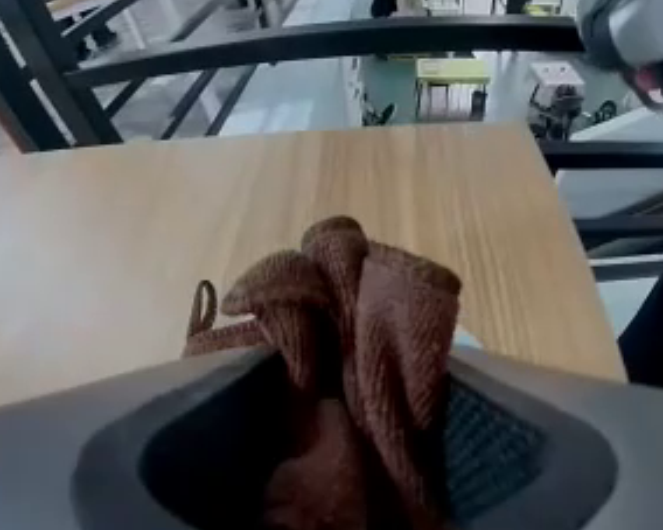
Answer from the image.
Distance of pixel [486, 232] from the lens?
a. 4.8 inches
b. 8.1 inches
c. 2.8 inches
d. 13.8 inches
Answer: b.
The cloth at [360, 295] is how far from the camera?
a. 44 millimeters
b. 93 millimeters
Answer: b.
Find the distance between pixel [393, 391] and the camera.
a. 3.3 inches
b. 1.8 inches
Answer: a.
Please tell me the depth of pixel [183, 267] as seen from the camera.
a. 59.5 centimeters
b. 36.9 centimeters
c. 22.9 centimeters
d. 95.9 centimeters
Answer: c.
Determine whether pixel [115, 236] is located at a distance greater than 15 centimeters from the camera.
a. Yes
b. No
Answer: a.
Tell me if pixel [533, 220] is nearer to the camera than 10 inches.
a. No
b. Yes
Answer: b.
